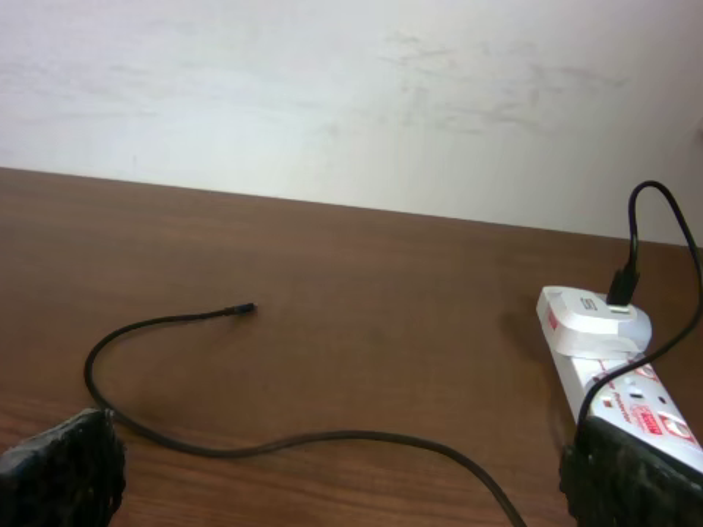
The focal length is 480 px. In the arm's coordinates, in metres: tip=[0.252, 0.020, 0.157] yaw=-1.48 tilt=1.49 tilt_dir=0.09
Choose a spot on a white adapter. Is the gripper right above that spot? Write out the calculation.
White adapter: pixel (596, 334)
Where the gripper would land: below the picture
Offset right in the picture ~ 0.183 m
Offset up in the picture ~ 0.203 m
Picture right, in the arm's axes = (cos(yaw), sin(yaw)) = (cos(-1.48), sin(-1.48)) = (0.091, -0.996)
Picture up, in the arm's axes = (-sin(yaw), cos(yaw)) = (0.996, 0.091)
Move = offset right * picture right + offset up * picture up = 0.183 * (0.091, -0.996) + 0.203 * (0.996, 0.091) = (0.219, -0.164) m
Target = tip + move = (0.252, 0.020) + (0.219, -0.164) = (0.471, -0.144) m
Distance to move = sqrt(0.219**2 + (-0.164)**2) = 0.274 m
Lined up (within 0.02 m)? 0.274 >= 0.02, so no
